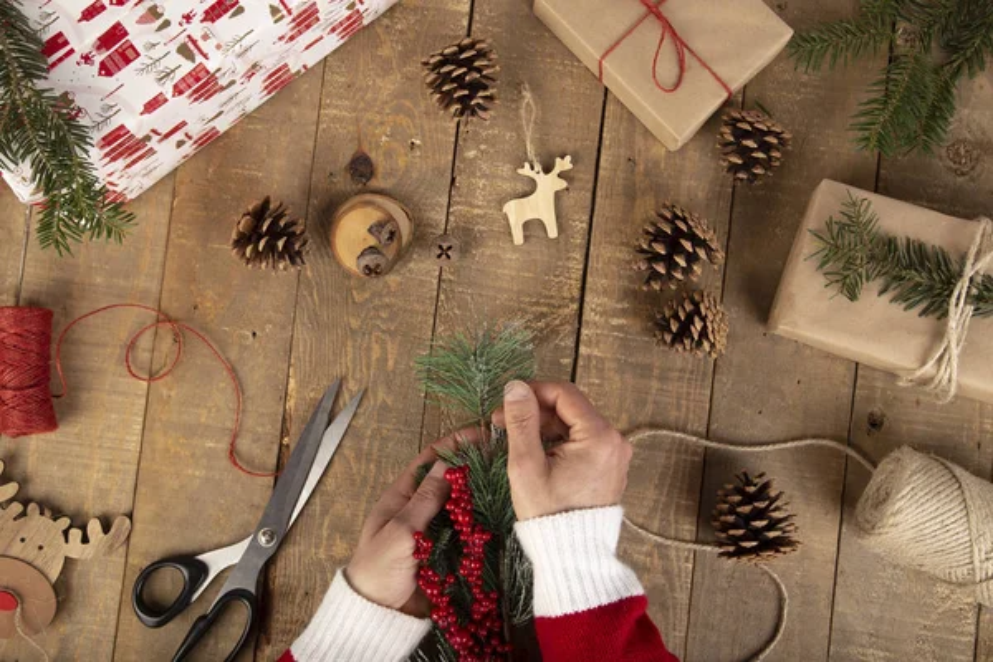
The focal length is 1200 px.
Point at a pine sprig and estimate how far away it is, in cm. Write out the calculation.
Location: (487, 457)
Edges: (454, 659), (480, 328)
Apparent size = √((480 − 454)² + (659 − 328)²) = 332 px
Actual size ≈ 23.3 cm
Depth = focal length × actual size ÷ apparent size = 1200 × 23.3 ÷ 332 = 84.2 cm
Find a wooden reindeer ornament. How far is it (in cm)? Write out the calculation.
Location: (540, 179)
Edges: (523, 242), (530, 90)
Apparent size = √((530 − 523)² + (242 − 90)²) = 152 px
Actual size ≈ 11.9 cm
Depth = focal length × actual size ÷ apparent size = 1200 × 11.9 ÷ 152 = 93.9 cm
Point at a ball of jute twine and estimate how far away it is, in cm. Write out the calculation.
Location: (930, 520)
Edges: (876, 470), (992, 575)
Apparent size = √((992 − 876)² + (575 − 470)²) = 156 px
Actual size ≈ 11.5 cm
Depth = focal length × actual size ÷ apparent size = 1200 × 11.5 ÷ 156 = 88.5 cm
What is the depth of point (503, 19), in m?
0.950
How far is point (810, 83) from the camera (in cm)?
95.2
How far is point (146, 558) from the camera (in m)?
0.930
